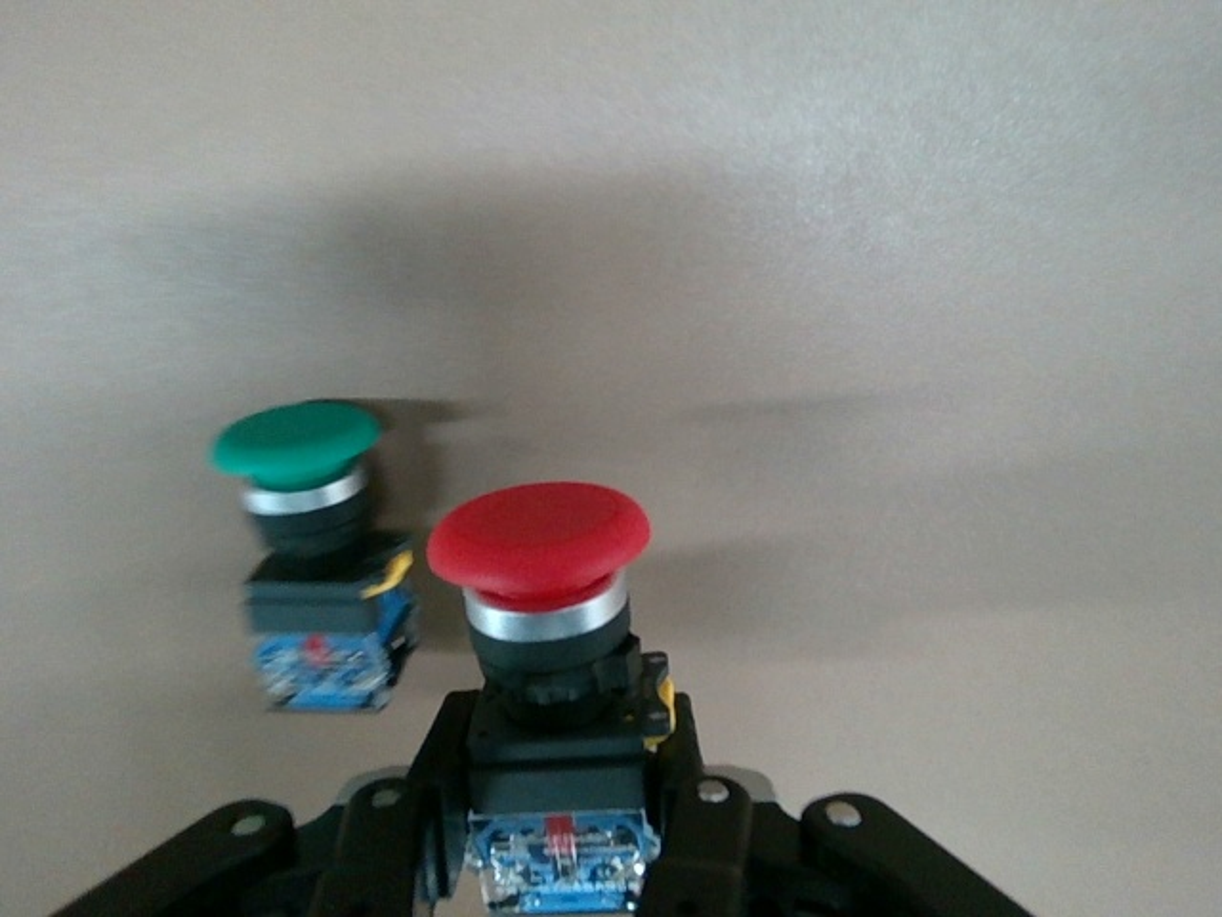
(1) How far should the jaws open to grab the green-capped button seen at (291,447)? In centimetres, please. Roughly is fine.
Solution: about 4 centimetres
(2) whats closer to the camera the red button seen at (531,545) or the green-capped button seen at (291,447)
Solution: the red button
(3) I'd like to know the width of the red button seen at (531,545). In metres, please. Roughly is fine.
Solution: about 0.04 metres
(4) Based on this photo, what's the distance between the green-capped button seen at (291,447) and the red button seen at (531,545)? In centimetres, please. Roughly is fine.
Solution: about 9 centimetres
